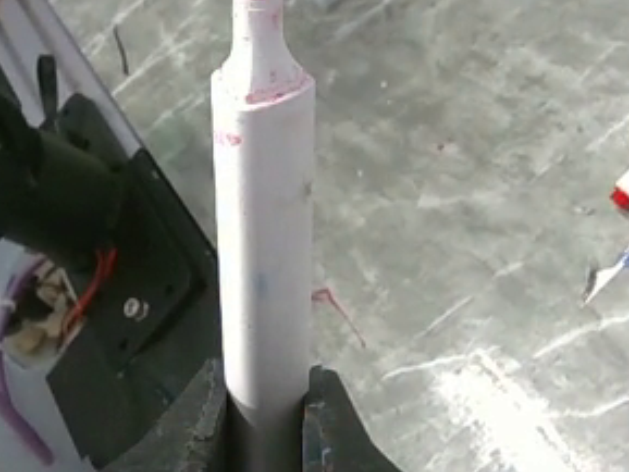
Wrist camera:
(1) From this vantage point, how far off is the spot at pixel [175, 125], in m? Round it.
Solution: 0.49
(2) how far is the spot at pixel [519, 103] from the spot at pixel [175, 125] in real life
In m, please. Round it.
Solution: 0.22
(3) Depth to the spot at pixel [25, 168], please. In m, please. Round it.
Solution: 0.41
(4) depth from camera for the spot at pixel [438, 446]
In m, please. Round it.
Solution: 0.32
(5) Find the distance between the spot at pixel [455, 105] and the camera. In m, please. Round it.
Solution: 0.37
